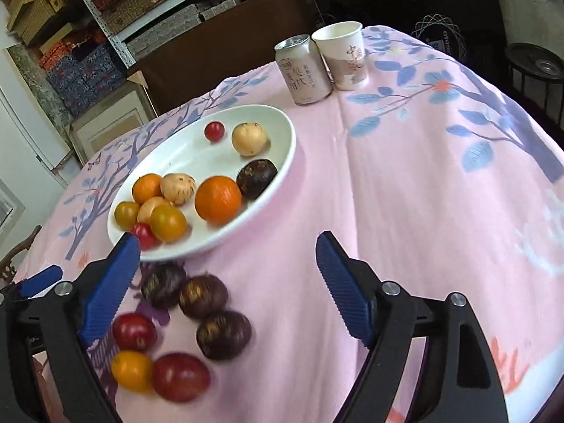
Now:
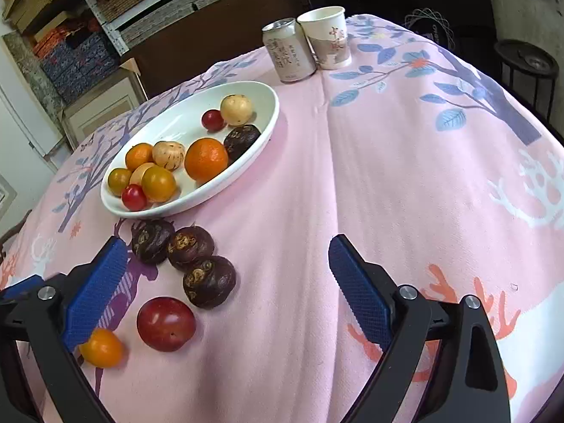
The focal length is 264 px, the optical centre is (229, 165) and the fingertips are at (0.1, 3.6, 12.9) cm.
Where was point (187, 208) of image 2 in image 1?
[199, 253]
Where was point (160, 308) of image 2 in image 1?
[174, 365]
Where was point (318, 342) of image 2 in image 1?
[333, 403]
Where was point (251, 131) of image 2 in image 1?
[267, 168]
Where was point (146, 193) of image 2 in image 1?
[155, 233]
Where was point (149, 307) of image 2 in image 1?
[163, 364]
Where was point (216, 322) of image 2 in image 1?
[230, 376]
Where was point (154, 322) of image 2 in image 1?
[168, 379]
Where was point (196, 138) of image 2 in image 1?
[207, 175]
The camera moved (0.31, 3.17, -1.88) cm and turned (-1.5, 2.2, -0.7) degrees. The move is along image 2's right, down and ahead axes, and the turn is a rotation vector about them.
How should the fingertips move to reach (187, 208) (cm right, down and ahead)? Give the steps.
In image 1: (199, 253)
Lens distortion: too large to triangulate
Estimated depth ≈ 24.4 cm
Right of the camera = (x - centre x) · depth / focal length = (187 - 229) · 24.4 / 264 = -3.9 cm
Down from the camera = (y - centre y) · depth / focal length = (208 - 165) · 24.4 / 264 = 4.0 cm
Offset = (right, down, depth) - fingertips = (-3.9, 4.0, 24.4) - (0.1, 3.6, 12.9) = (-4.0, 0.4, 11.5) cm
Between the fingers? no
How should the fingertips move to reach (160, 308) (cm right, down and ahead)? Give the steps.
In image 1: (174, 365)
Lens distortion: too large to triangulate
Estimated depth ≈ 15.1 cm
Right of the camera ≈ -4.5 cm
Down from the camera ≈ 9.4 cm
Offset = (right, down, depth) - fingertips = (-4.5, 9.4, 15.1) - (0.1, 3.6, 12.9) = (-4.6, 5.8, 2.2) cm
Between the fingers? no
